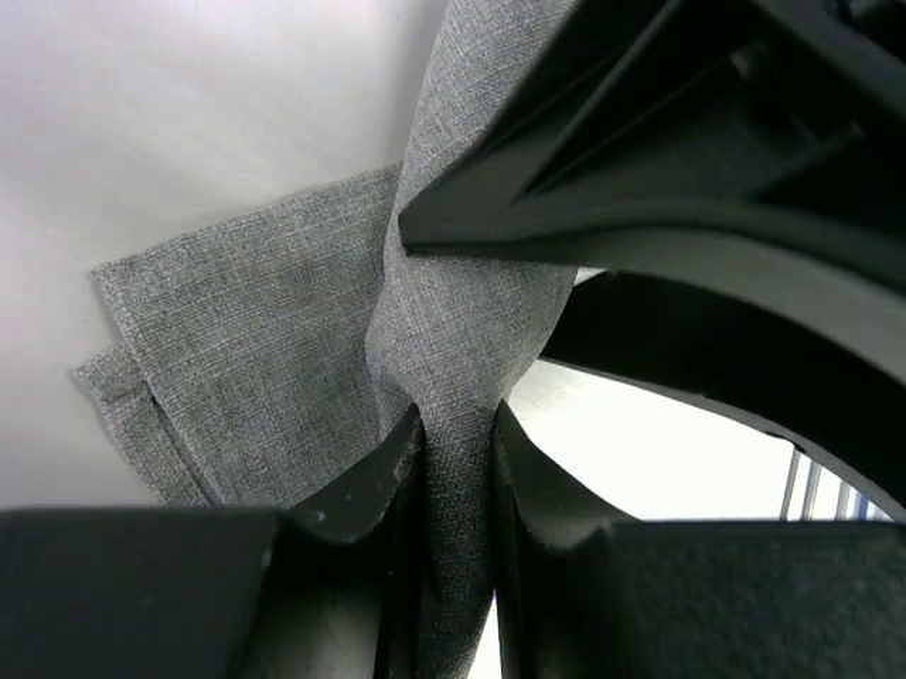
does the gripper's pointing line pass within 2.6 centimetres of the cloth at column 285, row 328
(yes/no)
no
